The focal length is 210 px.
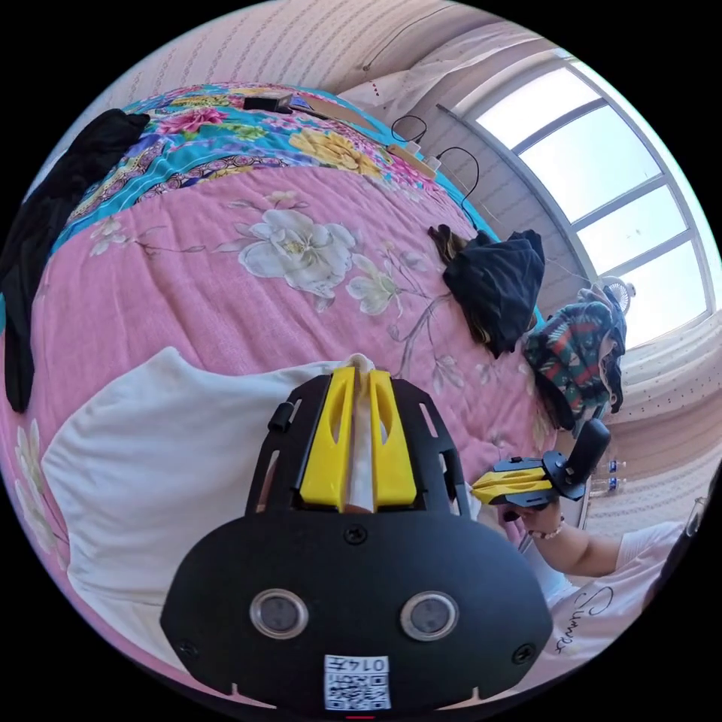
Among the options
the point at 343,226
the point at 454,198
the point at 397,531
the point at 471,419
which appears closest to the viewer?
the point at 397,531

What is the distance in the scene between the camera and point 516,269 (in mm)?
311

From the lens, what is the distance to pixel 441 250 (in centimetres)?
32.4

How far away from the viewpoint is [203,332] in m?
0.122

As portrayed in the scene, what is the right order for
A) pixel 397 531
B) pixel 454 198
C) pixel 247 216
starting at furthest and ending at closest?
pixel 454 198
pixel 247 216
pixel 397 531

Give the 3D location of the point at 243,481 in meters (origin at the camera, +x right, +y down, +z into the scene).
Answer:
(-0.083, 0.077, 0.117)

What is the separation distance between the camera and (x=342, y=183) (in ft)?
0.846

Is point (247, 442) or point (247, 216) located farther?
point (247, 216)

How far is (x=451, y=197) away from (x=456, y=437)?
2.486 ft

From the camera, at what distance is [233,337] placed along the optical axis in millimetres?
133

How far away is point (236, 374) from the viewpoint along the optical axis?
130 mm

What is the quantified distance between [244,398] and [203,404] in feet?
0.095

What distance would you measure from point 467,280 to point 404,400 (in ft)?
0.912

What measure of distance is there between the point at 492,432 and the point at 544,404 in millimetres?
333

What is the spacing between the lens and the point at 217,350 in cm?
12.5

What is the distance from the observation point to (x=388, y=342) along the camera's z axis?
0.211m

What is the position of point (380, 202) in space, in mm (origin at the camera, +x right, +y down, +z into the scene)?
(25, -275, 289)

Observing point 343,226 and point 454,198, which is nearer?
point 343,226

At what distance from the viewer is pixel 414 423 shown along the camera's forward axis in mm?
85

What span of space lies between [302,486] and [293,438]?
0.021m

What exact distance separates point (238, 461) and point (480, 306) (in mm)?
353

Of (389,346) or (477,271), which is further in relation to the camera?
(477,271)

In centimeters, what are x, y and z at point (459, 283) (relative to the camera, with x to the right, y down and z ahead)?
(14.5, -12.9, 29.1)
